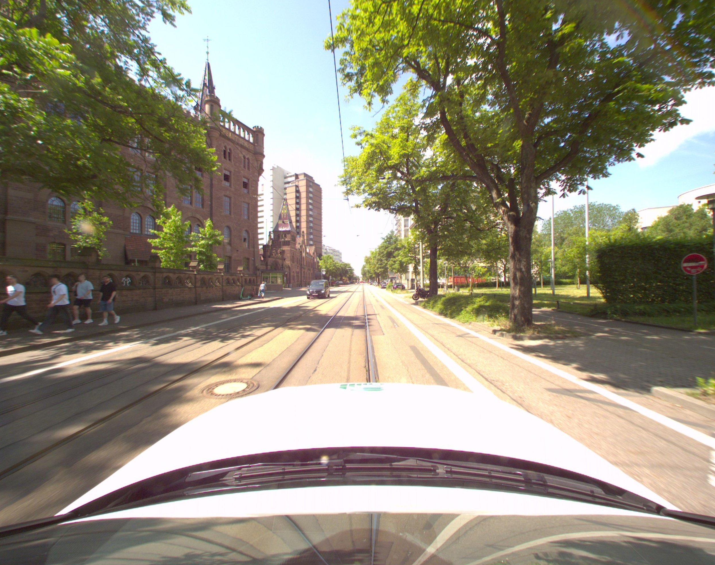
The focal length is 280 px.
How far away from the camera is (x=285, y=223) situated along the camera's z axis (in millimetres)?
58175

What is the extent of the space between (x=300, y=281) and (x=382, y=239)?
24.6 meters

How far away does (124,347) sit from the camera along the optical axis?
275 inches

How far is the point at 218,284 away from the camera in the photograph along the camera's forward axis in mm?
21233

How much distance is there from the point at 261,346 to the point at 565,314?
484 inches

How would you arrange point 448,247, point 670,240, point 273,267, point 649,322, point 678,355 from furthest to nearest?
1. point 273,267
2. point 448,247
3. point 670,240
4. point 649,322
5. point 678,355

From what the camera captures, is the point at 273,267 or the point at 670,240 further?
the point at 273,267

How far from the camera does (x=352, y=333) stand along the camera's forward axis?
27.3ft

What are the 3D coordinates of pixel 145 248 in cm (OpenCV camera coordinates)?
(-2018, -319, 2632)

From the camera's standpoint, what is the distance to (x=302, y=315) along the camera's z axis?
13.1 m

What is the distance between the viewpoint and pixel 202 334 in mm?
8463

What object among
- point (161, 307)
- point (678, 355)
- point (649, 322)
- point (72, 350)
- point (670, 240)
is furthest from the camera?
point (161, 307)

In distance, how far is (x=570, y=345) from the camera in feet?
22.4

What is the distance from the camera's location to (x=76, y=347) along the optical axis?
7.27 metres

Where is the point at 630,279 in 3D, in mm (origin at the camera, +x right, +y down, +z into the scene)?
(10480, -108, 10646)

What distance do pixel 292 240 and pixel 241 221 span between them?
2139cm

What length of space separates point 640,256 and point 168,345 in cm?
1684

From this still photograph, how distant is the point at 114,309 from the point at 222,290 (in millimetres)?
11466

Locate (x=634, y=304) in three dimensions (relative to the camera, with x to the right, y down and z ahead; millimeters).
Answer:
(10585, 814, 10601)

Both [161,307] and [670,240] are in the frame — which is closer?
[670,240]

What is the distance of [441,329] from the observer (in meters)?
9.12

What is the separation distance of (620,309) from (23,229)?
34.8m

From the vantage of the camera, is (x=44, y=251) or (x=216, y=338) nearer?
(x=216, y=338)
